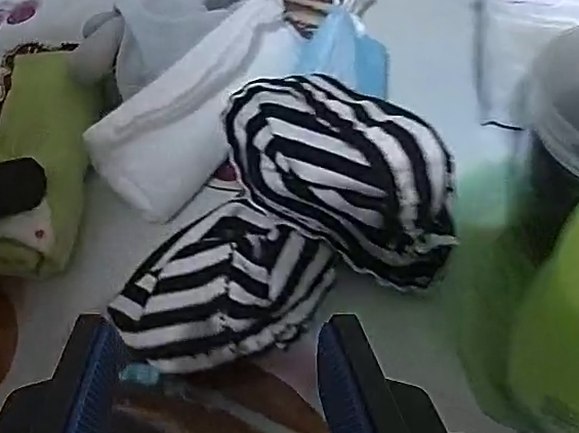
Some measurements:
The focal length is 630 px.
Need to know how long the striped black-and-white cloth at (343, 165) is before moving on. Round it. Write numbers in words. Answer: Eight centimetres.
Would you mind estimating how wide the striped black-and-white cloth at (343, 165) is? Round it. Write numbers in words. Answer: Five centimetres.
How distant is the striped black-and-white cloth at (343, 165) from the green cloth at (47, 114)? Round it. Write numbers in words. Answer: Twelve centimetres.
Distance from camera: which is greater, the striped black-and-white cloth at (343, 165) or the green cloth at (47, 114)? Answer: The green cloth.
